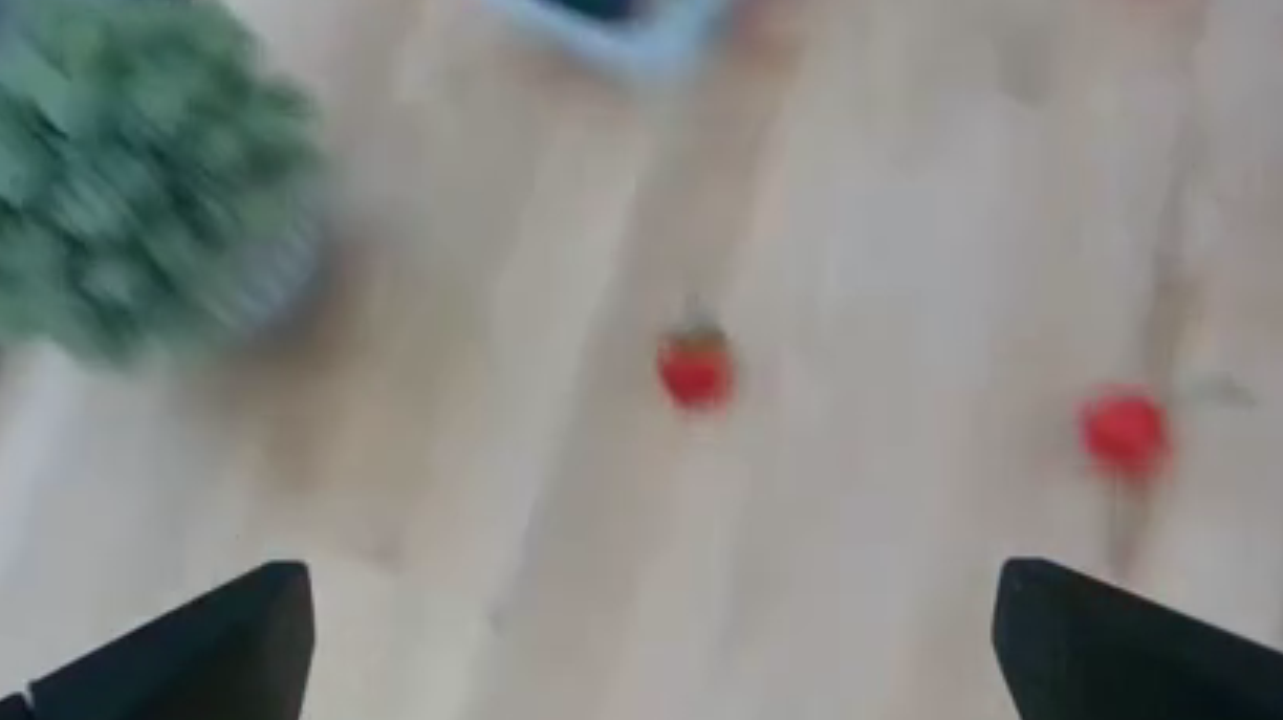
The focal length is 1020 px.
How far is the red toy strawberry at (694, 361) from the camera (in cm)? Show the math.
Actual size ≈ 3.2 cm
Edge pixels: (683, 325), (709, 406)
Size in the image = sqrt((709 - 683)^2 + (406 - 325)^2) = 85 px
Distance = focal length * actual size / size in the image = 1020 * 3.2 / 85 = 38.4 cm
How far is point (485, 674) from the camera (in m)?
0.36
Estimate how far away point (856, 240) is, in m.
0.37
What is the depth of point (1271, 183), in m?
0.33
